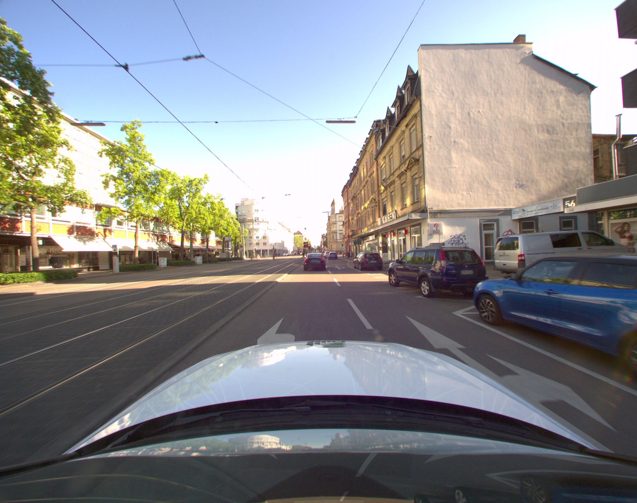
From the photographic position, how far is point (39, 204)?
59.8 ft

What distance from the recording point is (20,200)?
17639 millimetres

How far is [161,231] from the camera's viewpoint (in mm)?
39654

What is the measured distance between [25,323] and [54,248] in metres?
32.0

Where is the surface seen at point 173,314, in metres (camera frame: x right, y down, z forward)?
(-3.79, 1.62, 6.03)

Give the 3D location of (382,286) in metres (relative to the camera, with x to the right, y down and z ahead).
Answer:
(2.67, 1.59, 10.63)

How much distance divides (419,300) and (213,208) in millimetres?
48484

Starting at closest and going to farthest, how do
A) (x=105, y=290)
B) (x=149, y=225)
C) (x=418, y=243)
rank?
(x=105, y=290)
(x=418, y=243)
(x=149, y=225)

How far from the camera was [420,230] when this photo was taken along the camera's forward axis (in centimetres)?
1767

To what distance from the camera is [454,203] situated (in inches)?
662

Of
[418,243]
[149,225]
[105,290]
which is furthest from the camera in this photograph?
[149,225]

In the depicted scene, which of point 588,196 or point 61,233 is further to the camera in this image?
point 61,233

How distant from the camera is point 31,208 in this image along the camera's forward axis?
17719 millimetres

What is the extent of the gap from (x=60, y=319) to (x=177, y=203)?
113ft

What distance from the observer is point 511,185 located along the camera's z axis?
17.0m

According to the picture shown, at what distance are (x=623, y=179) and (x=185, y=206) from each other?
146 feet

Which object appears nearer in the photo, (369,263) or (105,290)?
(105,290)

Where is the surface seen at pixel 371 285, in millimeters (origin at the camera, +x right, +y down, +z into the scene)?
(2185, 1578, 10690)

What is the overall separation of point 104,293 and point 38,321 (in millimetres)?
6083

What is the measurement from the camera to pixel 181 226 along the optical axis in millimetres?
37765

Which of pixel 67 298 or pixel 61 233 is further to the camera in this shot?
pixel 61 233

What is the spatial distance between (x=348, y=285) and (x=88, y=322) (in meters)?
8.37

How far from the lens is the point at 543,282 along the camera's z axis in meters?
3.99
